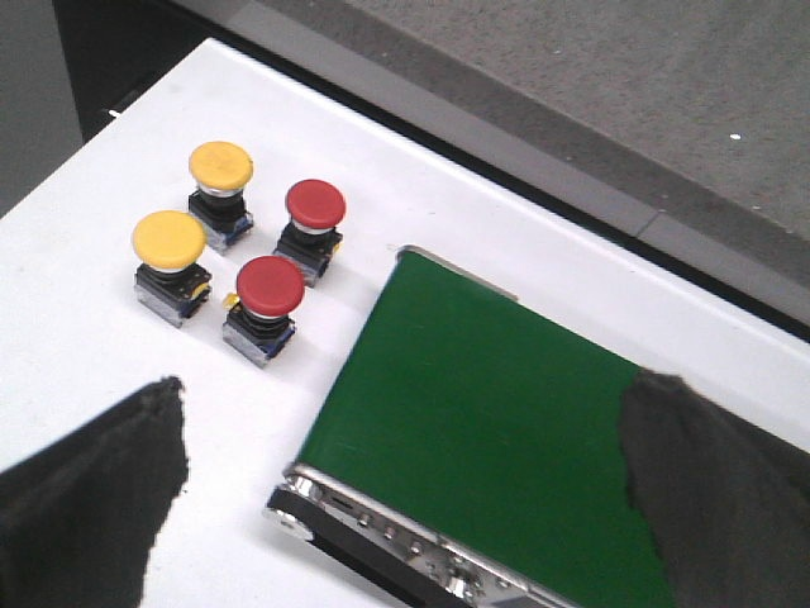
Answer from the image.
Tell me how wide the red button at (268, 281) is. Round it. 0.04m
